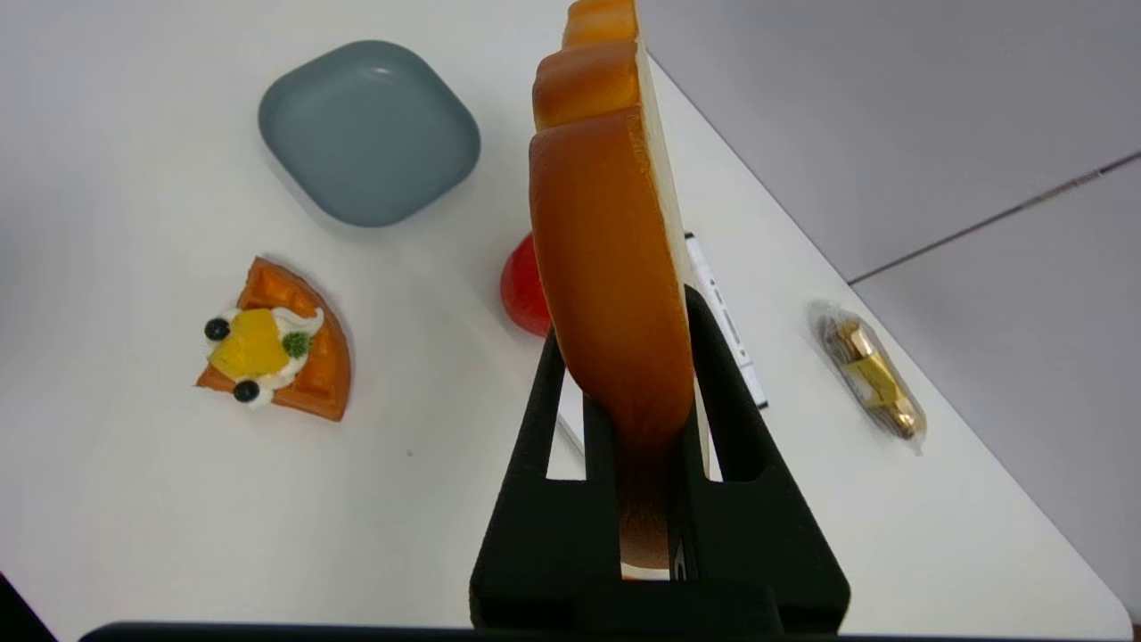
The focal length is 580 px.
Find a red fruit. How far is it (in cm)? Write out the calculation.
Position in the image: (521, 288)
Edge pixels: (513, 252), (531, 332)
Size in pixels = √((531 − 513)² + (332 − 252)²) = 82 px
Physical size ≈ 5.6 cm
Depth = focal length × physical size / size in pixels = 580 × 5.6 / 82 = 39.6 cm
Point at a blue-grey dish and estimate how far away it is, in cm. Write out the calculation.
Position in the image: (370, 132)
Edge pixels: (314, 60), (427, 204)
Size in pixels = √((427 − 314)² + (204 − 60)²) = 183 px
Physical size ≈ 12.8 cm
Depth = focal length × physical size / size in pixels = 580 × 12.8 / 183 = 40.6 cm
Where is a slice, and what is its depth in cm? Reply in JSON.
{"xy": [315, 395], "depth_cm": 34.6}
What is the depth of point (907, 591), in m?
0.46
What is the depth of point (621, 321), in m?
0.08
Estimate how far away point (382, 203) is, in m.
0.42
